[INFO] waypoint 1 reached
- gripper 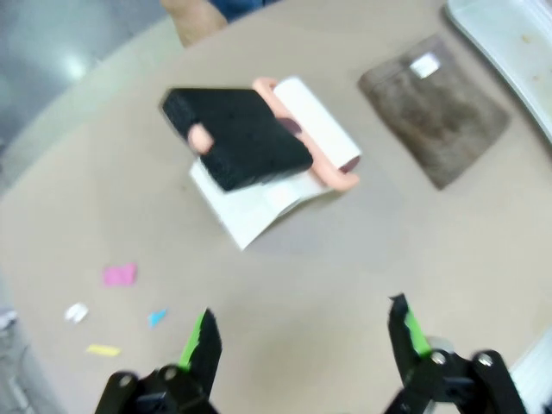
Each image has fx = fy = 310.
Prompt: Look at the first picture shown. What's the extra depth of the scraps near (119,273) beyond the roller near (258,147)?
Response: by 11.8 centimetres

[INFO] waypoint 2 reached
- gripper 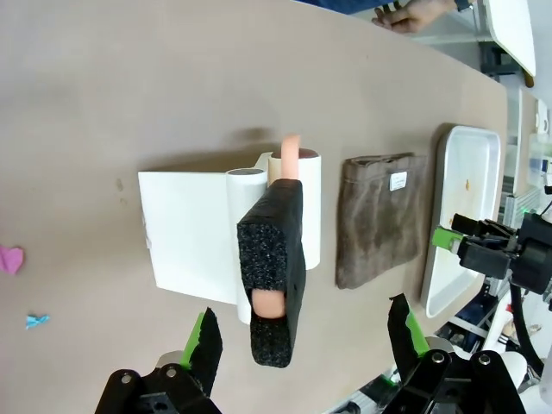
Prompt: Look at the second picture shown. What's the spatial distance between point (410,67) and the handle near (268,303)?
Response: About 40.0 centimetres, straight-line.

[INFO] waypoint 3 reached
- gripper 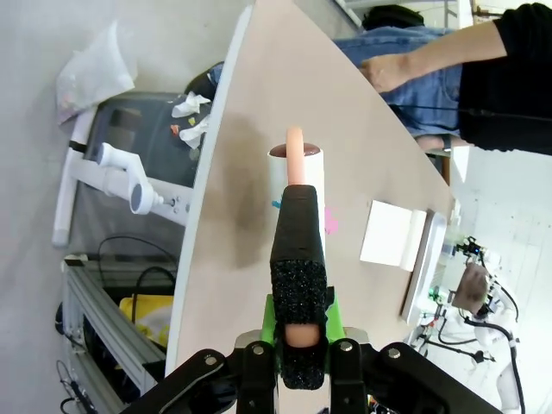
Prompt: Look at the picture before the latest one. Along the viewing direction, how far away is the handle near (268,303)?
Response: 14.0 centimetres or so.

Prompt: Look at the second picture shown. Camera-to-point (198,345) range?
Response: Estimated at 10.5 centimetres.

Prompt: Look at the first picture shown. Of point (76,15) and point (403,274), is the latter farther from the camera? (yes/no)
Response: no

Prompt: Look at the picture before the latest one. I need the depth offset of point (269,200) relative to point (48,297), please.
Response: That's about -5.1 centimetres.

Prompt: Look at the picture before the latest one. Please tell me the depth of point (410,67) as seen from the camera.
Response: Somewhere near 38.6 centimetres.

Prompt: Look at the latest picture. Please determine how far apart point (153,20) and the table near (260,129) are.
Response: About 97.6 centimetres, straight-line.

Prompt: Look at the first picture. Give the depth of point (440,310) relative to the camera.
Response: Roughly 30.3 centimetres.

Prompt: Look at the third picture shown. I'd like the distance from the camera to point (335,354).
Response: About 9.5 centimetres.

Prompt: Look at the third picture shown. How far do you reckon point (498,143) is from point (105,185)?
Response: Around 91.8 centimetres.

